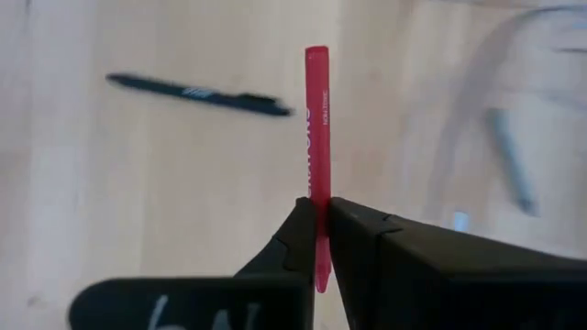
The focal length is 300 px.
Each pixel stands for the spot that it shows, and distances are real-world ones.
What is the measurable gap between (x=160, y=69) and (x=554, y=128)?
309mm

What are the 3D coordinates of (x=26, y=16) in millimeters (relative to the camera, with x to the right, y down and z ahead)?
(-202, -111, 223)

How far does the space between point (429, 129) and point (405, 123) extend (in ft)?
0.064

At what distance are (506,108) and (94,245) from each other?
1.141 feet

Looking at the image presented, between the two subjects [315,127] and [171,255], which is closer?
[315,127]

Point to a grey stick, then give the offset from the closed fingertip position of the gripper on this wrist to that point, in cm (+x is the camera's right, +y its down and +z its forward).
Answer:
(508,160), offset (16.0, -2.0, 12.3)

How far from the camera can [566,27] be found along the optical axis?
220mm

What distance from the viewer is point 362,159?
23.3 centimetres

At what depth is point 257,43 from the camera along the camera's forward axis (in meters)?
0.224

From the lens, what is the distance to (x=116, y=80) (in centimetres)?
22.7

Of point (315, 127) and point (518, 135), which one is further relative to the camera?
point (518, 135)

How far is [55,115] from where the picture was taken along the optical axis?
23.2cm

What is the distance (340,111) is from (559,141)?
17.4 cm

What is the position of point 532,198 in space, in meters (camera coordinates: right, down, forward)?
(0.192, 0.028, 0.235)

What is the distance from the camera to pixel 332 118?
230 mm

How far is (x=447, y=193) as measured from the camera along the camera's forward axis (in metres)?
0.235

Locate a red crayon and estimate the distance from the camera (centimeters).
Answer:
[316,119], 9.7 centimeters

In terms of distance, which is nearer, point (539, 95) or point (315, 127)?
point (315, 127)

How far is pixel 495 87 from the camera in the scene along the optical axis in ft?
0.741
